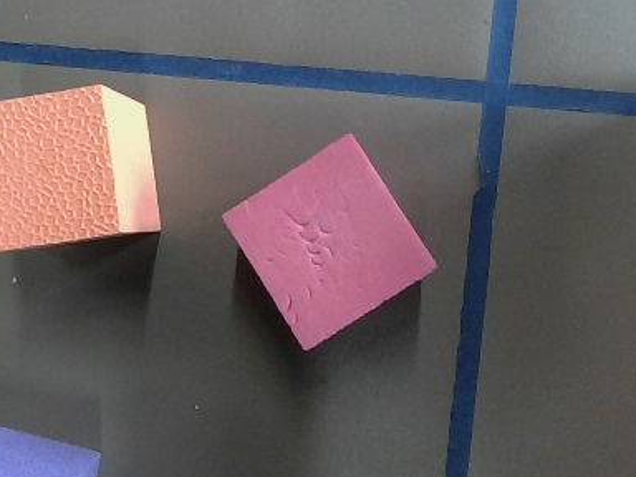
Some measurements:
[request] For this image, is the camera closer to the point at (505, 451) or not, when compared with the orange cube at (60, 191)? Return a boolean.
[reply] False
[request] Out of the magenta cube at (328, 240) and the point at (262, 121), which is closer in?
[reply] magenta cube at (328, 240)
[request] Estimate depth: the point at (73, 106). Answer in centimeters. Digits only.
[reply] 29.4
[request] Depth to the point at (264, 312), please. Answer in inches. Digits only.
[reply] 14.0
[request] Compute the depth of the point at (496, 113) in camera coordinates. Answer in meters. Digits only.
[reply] 0.346
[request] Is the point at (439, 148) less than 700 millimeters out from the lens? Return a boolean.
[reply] True
